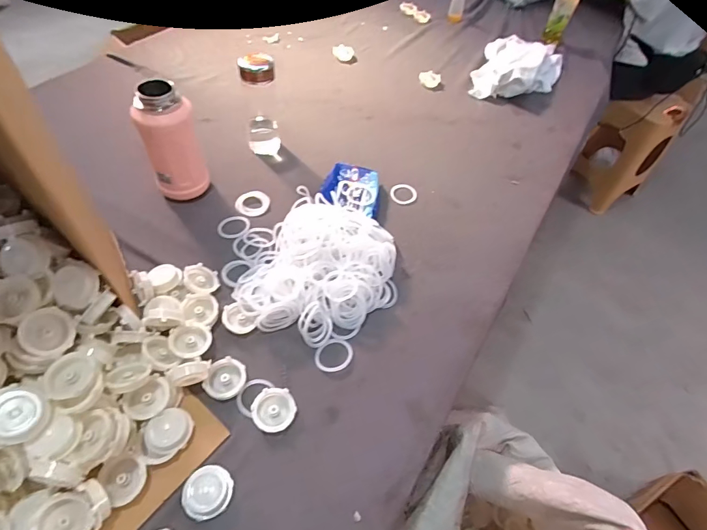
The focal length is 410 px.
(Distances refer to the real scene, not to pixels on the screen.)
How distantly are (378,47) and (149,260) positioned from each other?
1.002m

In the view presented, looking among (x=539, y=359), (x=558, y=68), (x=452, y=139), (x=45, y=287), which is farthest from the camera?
(x=539, y=359)

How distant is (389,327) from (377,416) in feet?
0.489

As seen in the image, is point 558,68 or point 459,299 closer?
point 459,299

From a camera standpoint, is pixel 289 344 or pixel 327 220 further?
pixel 327 220

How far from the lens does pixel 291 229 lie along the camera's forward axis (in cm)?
72.9

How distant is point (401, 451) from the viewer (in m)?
0.563

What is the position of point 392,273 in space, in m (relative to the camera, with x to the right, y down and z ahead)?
(0.071, 0.016, 0.738)

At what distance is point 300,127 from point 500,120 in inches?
21.94

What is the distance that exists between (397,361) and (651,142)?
5.972 feet

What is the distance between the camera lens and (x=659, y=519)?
120.7 cm

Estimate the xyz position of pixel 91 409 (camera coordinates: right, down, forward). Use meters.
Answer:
(-0.317, 0.175, 0.495)

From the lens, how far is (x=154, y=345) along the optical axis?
0.598 m

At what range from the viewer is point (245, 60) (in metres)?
0.799

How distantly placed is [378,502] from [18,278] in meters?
0.536

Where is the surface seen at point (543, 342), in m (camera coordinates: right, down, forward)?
(0.743, 0.305, 1.598)

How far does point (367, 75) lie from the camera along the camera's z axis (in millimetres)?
1212

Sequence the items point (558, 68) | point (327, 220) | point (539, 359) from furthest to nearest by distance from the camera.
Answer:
point (539, 359), point (558, 68), point (327, 220)

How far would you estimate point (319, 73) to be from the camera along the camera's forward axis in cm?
118.1

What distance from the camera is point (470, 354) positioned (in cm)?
66.9

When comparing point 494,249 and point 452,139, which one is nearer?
point 494,249

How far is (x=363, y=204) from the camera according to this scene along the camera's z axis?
32.78 inches

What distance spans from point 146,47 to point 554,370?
5.748ft
